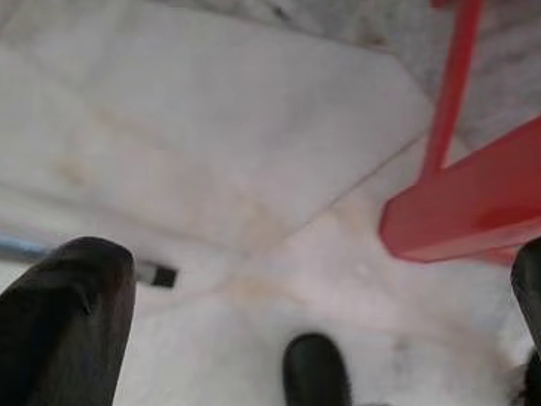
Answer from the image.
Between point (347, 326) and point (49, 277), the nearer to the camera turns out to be point (49, 277).
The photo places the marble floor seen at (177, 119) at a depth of 66.1 centimetres.
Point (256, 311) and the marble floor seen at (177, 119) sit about 22.3 centimetres from each other.
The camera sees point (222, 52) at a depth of 66.8 centimetres.
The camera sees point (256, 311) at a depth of 64.3 centimetres.
